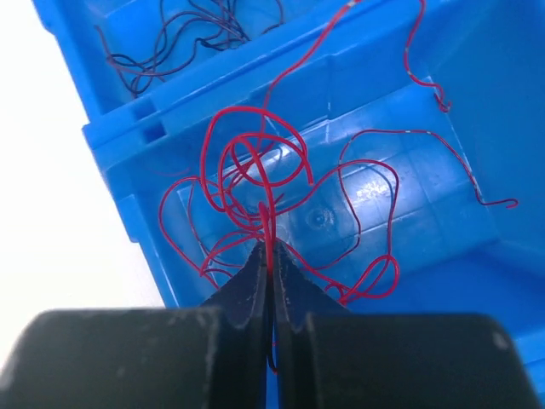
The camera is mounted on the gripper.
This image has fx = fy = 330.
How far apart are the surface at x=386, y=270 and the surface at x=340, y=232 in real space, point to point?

4.2 centimetres

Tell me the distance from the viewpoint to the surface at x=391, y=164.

23.3 centimetres

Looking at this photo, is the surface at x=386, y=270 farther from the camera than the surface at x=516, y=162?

Yes

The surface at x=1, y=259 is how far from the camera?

29.0 centimetres

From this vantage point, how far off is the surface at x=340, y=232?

24.1 centimetres

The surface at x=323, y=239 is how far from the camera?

24.3 centimetres

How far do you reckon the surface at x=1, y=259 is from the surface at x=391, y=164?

33.7 centimetres

